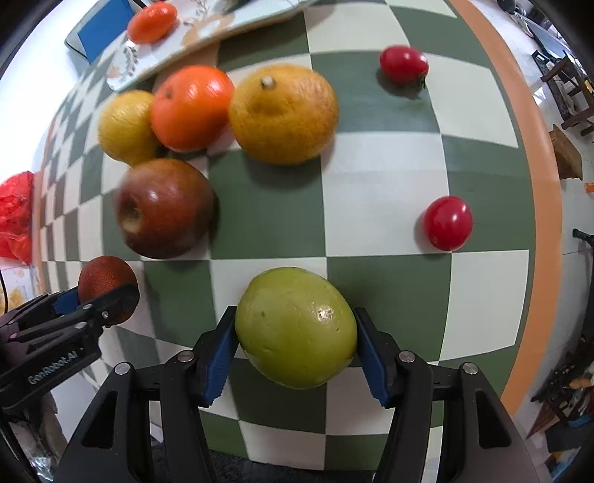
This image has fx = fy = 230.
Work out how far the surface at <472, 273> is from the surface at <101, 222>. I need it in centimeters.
33.6 centimeters or so.
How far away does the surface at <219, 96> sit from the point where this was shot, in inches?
Around 4.2 inches.
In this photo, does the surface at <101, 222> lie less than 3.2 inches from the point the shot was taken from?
Nope.
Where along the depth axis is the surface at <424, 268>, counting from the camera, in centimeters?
Depth: 12.0 centimeters.
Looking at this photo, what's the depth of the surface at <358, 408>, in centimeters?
About 13.7 centimeters.
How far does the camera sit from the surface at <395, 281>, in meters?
The depth is 0.125 meters.
